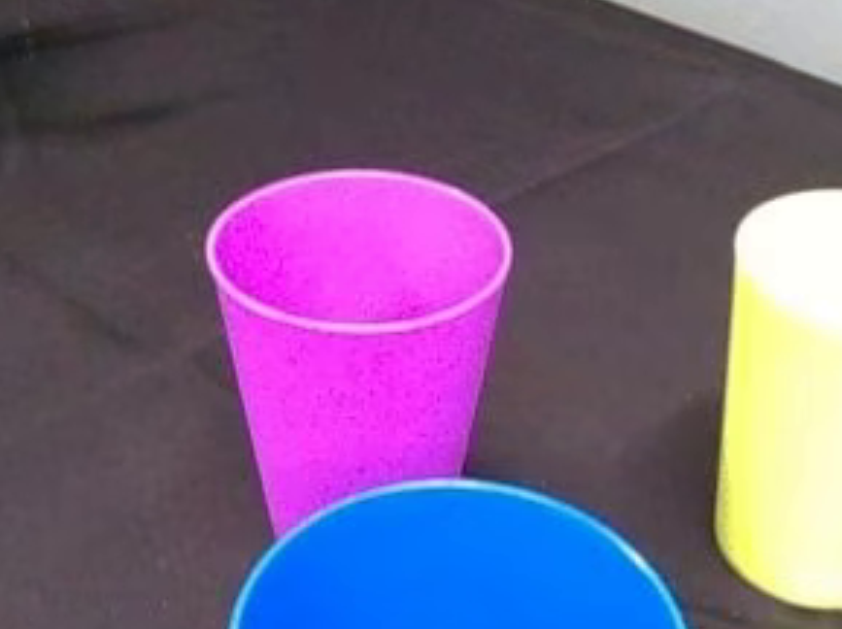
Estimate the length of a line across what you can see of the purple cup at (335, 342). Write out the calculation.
True size: about 5.7 cm
Edge pixels: (233, 367), (499, 303)
Apparent size = sqrt((499 - 233)^2 + (367 - 303)^2) = 274 px
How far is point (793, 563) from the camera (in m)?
0.262
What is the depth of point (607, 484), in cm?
30.3
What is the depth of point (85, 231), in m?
0.395
